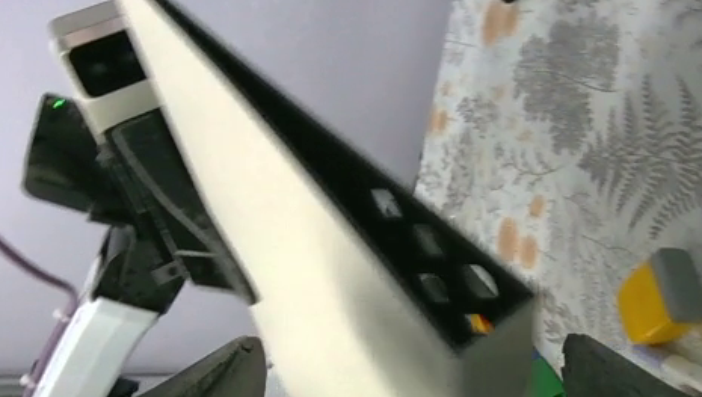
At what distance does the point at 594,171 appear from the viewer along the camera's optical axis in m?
0.453

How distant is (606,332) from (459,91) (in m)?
0.358

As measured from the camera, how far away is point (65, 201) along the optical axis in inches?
18.36

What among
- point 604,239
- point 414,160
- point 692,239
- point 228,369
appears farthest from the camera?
point 414,160

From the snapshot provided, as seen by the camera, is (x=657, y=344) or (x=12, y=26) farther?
(x=12, y=26)

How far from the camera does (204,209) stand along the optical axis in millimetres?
359

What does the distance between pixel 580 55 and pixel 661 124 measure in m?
0.115

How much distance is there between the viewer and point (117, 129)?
1.208ft

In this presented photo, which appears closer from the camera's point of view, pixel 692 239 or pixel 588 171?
pixel 692 239

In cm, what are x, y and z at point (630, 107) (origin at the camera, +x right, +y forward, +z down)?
(18.5, 42.2, -6.0)

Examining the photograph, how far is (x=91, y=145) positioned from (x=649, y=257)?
355 millimetres

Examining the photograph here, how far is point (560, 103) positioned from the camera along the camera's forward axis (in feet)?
1.665

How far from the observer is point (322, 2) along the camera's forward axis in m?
0.817

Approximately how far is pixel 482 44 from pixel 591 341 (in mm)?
575

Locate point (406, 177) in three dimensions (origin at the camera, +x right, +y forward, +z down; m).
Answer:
(0.080, 0.922, -0.028)

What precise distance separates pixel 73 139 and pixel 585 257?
1.159 ft

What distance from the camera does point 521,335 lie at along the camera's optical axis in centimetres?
10.6

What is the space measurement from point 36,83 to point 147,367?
16.04 inches

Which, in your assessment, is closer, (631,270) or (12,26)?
(631,270)

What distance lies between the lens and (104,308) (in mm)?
513

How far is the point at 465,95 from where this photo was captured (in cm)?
69.5

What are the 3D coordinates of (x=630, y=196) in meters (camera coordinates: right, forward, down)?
(0.183, 0.412, -0.001)

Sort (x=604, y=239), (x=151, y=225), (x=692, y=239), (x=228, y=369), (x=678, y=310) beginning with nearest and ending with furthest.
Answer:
(x=228, y=369) → (x=678, y=310) → (x=692, y=239) → (x=151, y=225) → (x=604, y=239)
